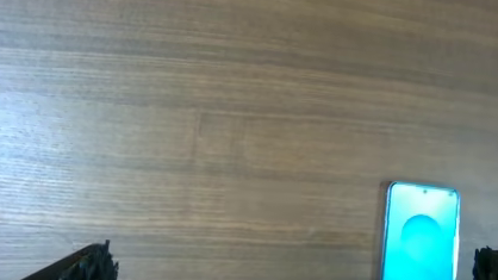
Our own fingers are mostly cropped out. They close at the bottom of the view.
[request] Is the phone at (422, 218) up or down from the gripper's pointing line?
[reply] down
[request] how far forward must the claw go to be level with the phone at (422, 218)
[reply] approx. 0.207 m
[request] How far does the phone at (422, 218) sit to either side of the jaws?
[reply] 0.109 m right
